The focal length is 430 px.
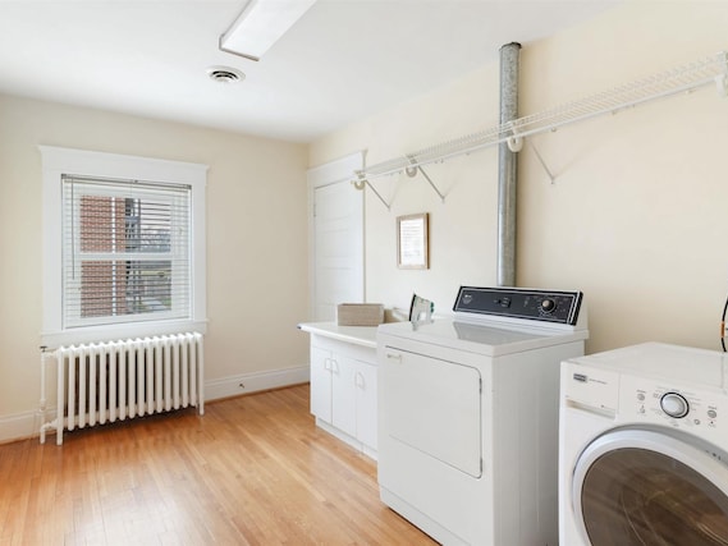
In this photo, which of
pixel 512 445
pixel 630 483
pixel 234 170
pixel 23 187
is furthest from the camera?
pixel 234 170

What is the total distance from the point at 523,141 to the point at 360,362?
1633 millimetres

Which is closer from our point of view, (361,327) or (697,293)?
(697,293)

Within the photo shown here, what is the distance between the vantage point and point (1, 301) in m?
3.02

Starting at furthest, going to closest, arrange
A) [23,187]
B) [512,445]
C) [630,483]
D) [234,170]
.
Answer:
[234,170] > [23,187] > [512,445] > [630,483]

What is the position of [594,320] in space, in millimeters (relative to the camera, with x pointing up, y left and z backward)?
(-229, -1113, -2078)

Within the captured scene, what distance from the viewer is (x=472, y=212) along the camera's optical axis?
8.76 ft

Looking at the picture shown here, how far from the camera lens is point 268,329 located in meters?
4.20

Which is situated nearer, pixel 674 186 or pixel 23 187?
pixel 674 186

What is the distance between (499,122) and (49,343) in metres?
3.44

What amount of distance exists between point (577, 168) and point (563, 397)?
1.23 meters

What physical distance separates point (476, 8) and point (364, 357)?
1.98m

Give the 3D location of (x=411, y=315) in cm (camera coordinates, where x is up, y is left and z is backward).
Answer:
(-29, -32, -292)

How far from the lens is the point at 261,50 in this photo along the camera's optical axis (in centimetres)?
230

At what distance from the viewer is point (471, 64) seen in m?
2.57

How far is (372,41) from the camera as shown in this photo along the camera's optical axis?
7.57 ft

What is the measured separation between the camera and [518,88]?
2.38 metres

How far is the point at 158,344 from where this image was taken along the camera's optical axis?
3368 millimetres

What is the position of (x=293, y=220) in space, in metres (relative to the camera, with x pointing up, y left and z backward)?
(0.52, 0.70, -4.33)

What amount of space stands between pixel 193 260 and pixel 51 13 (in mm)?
2062

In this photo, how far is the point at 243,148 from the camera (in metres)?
4.04

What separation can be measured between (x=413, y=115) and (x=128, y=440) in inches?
121

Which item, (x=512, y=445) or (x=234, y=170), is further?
(x=234, y=170)
